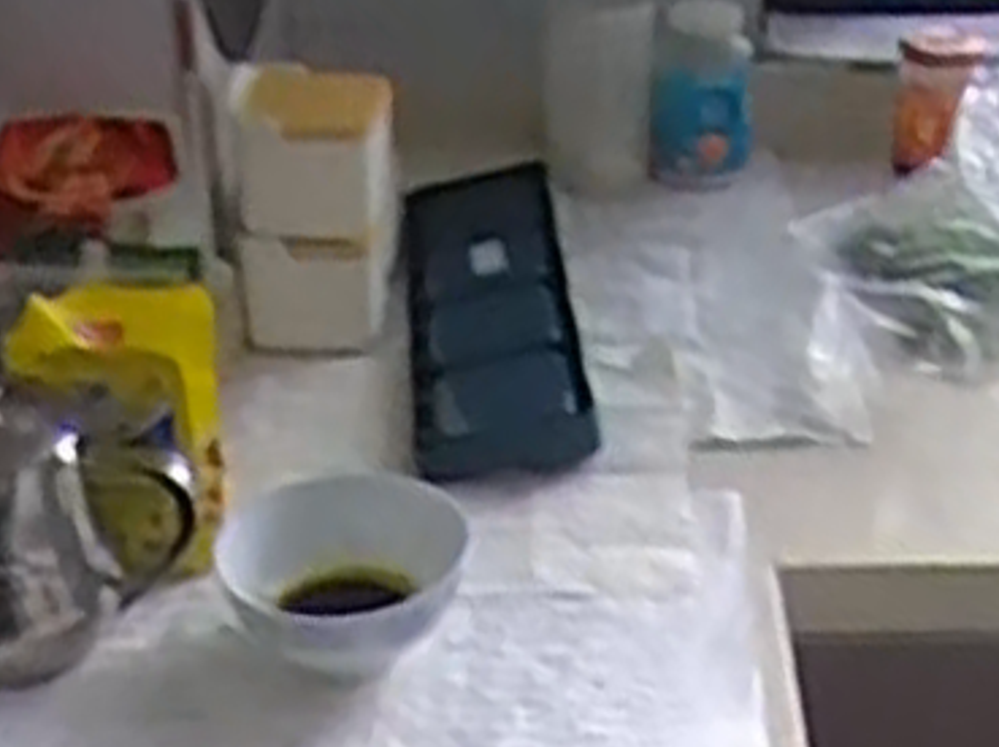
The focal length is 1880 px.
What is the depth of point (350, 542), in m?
0.926
